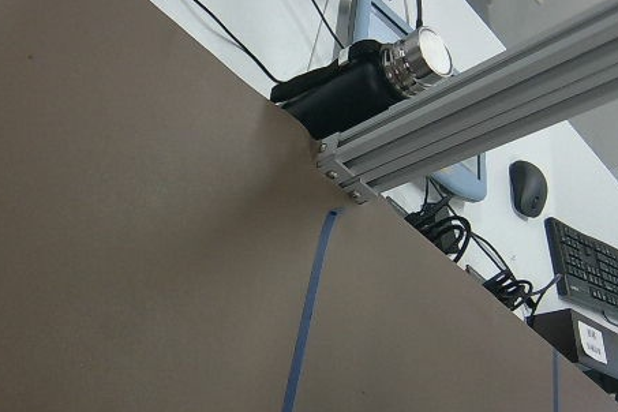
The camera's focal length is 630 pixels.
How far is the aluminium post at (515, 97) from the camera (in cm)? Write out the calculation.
Actual span ~ 6.4 cm
Endpoints: (495, 57), (533, 132)
Span in the image = sqrt((533 - 495)**2 + (132 - 57)**2) = 84 px
Distance = focal length * actual span / span in the image = 630 * 6.4 / 84 = 48.0 cm
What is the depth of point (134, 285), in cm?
41.4
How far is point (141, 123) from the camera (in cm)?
46.1
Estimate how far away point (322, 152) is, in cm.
57.1
